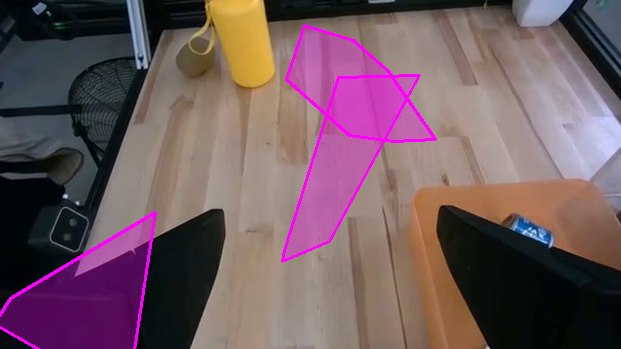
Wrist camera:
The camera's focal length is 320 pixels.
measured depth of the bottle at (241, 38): 44.3 cm.
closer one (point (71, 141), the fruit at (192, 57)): The fruit at (192, 57).
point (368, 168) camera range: 42.4 cm.
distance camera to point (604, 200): 30.9 cm.
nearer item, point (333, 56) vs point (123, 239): Point (123, 239).
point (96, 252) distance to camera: 38.3 cm.
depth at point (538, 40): 53.6 cm.
